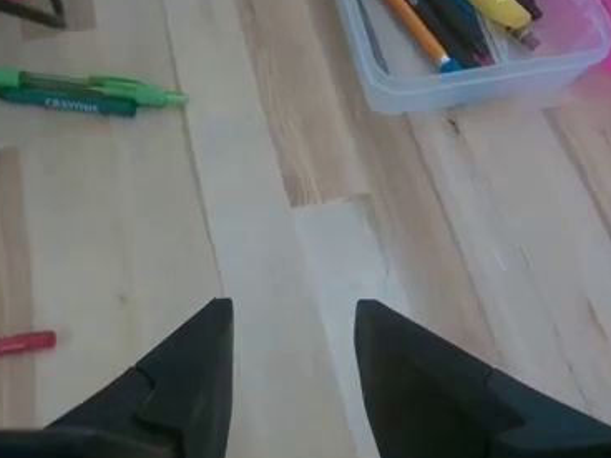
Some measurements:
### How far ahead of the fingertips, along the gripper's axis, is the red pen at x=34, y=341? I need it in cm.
12.9 cm

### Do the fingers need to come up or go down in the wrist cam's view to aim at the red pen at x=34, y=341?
down

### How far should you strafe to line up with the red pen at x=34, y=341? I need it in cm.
11.3 cm to the left

